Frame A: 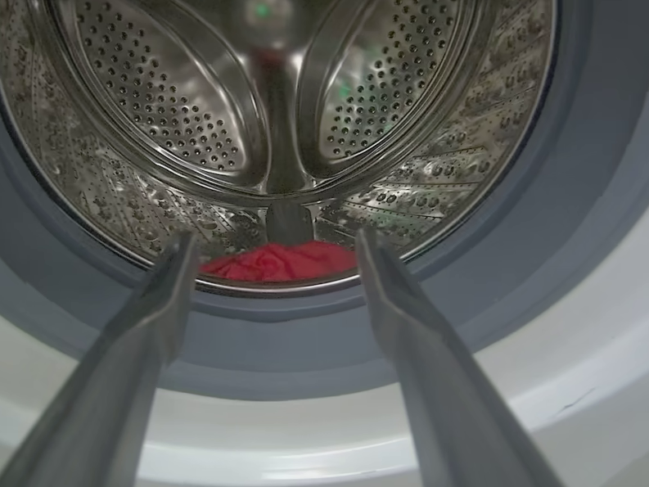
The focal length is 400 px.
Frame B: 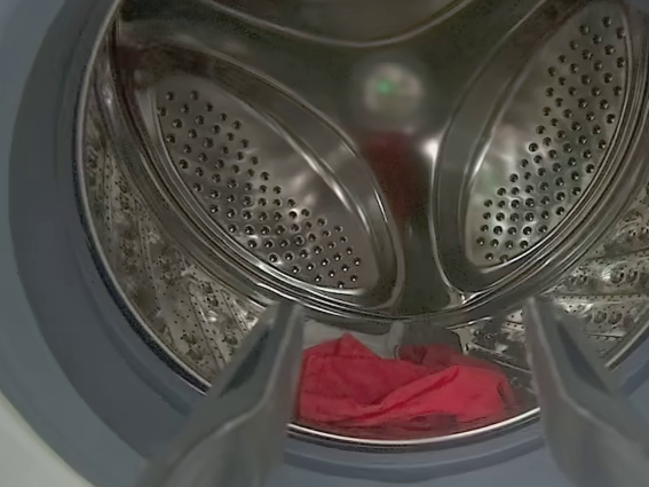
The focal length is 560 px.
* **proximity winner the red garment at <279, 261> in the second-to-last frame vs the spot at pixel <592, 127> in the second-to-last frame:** the spot at pixel <592, 127> in the second-to-last frame
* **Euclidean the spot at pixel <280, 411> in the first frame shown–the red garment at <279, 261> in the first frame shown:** 0.116 metres
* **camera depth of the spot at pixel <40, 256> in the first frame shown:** 0.208 metres
